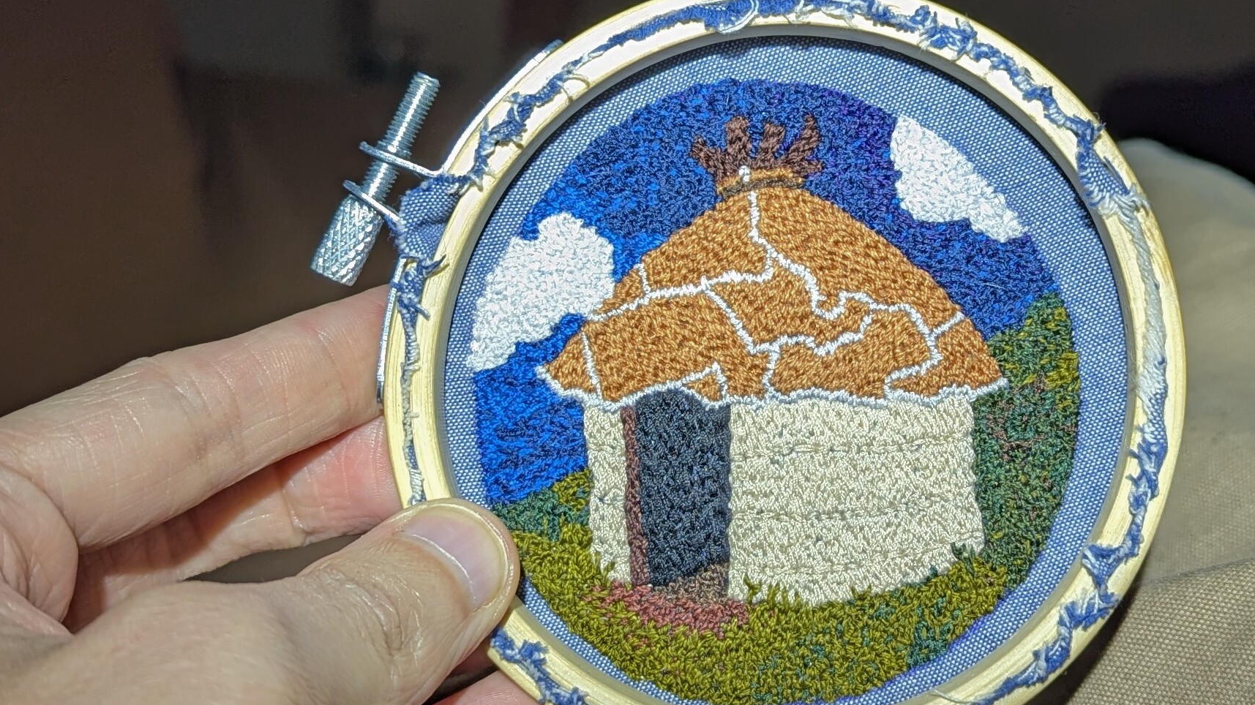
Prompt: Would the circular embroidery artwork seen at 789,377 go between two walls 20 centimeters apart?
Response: yes

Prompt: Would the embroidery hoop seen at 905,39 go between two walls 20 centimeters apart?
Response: yes

